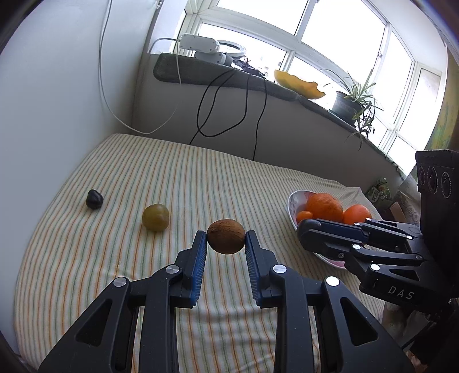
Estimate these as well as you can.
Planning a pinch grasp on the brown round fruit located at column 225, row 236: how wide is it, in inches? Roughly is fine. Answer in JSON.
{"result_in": 1}
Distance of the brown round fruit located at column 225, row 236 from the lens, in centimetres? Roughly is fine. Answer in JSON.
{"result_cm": 11}
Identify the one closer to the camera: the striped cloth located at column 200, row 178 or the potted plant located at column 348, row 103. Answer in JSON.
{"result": "striped cloth"}
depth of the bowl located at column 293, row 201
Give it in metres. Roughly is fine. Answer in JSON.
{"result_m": 0.28}
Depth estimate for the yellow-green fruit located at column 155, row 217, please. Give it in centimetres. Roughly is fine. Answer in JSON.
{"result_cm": 19}
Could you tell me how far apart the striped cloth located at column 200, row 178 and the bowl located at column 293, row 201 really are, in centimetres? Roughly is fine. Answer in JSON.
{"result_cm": 16}
